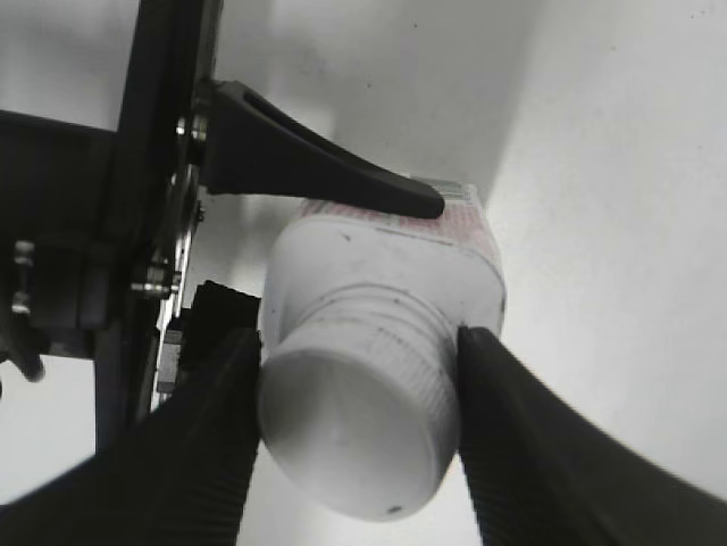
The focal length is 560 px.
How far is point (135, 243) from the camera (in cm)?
13.7
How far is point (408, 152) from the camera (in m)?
0.215
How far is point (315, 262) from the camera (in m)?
0.124
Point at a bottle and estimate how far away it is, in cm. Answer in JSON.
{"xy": [372, 290], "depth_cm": 11.7}
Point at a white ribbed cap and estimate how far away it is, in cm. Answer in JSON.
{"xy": [357, 403], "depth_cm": 10.0}
